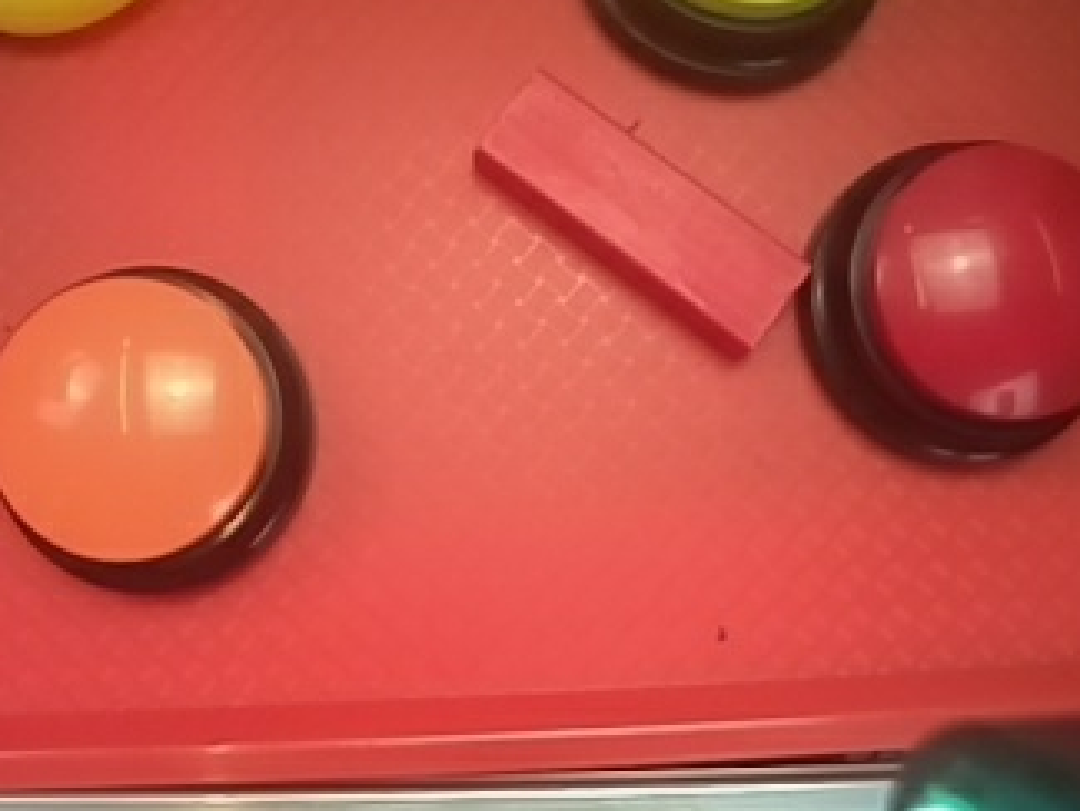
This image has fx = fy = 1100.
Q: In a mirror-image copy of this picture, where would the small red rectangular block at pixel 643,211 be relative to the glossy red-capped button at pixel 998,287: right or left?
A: Right.
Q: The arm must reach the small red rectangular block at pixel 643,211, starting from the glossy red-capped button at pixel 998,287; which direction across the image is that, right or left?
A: Left.
